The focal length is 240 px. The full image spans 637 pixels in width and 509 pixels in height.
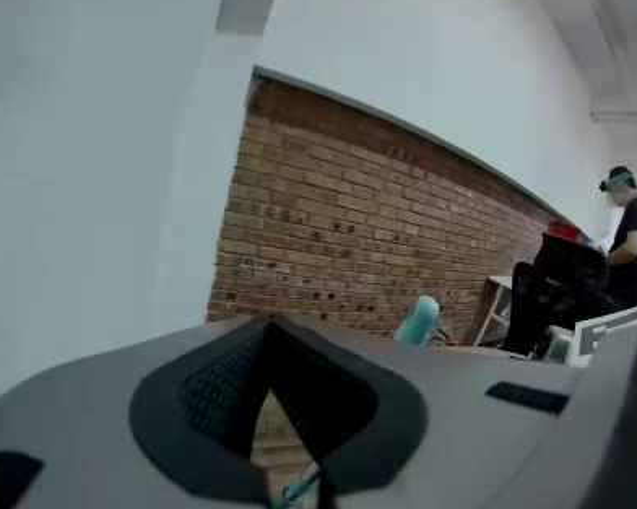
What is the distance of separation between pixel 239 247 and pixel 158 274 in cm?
36.0

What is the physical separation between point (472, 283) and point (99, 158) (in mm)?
2084

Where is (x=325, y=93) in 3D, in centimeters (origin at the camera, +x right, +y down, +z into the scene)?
(4.9, -59.6, 80.0)

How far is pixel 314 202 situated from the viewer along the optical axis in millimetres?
1047

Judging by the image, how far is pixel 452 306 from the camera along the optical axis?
1.730 m

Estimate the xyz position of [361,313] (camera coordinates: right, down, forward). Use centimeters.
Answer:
(23.6, 32.1, 139.1)

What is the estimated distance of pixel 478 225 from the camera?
1.558 meters

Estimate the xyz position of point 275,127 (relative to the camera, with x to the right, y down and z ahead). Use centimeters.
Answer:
(-15.8, -49.5, 86.4)

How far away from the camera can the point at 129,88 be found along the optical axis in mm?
187

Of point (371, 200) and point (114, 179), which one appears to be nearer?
point (114, 179)

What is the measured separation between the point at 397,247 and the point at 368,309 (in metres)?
0.370

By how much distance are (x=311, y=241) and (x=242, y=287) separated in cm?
36.6

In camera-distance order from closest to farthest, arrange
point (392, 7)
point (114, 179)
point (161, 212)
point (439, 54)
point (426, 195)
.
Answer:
point (114, 179), point (161, 212), point (392, 7), point (439, 54), point (426, 195)

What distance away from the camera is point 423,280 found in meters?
1.496

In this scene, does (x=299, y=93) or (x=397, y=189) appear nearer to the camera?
(x=299, y=93)

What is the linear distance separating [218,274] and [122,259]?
66.4cm

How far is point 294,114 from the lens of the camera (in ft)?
2.864

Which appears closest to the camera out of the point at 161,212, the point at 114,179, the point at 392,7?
the point at 114,179

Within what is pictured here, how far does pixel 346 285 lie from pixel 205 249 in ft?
2.448

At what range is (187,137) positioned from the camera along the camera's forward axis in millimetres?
588

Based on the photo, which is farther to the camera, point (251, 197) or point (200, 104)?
point (251, 197)

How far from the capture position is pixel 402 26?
766mm

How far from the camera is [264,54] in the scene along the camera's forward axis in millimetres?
630
